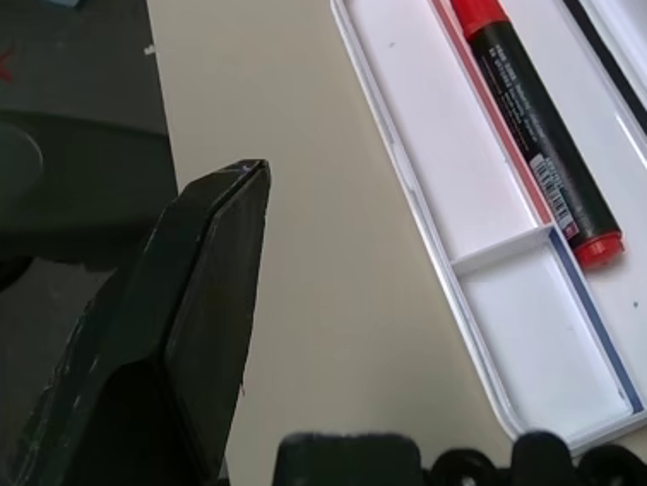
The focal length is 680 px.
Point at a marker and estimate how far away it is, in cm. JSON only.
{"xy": [584, 218], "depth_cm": 20.8}
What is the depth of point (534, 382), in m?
0.20
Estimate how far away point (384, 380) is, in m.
0.20
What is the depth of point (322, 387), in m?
0.20
